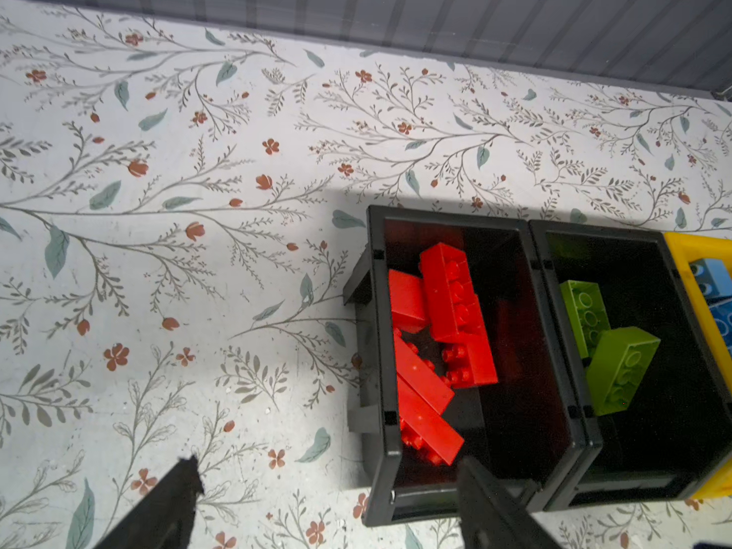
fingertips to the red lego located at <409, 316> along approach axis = 148 mm
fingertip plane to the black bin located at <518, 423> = 102 mm
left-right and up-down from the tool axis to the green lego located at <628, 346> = right by 219 mm, then down by 56 mm
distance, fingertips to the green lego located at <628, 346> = 263 mm
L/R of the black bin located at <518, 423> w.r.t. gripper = right
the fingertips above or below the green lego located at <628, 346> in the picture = below
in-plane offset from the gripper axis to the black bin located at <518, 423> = right by 133 mm, then down by 92 mm
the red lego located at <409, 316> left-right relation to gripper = right
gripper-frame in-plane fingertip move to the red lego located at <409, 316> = right by 63 mm, then down by 41 mm
